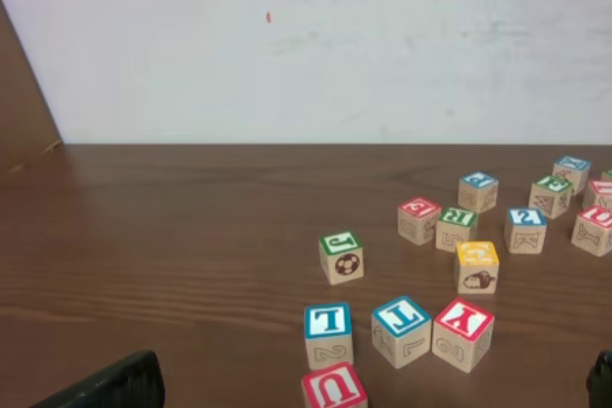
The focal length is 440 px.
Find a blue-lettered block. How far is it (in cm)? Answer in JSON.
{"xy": [327, 317], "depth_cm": 29.7}
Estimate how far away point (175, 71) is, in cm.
59.7
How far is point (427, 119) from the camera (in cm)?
59.9
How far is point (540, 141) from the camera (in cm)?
59.9
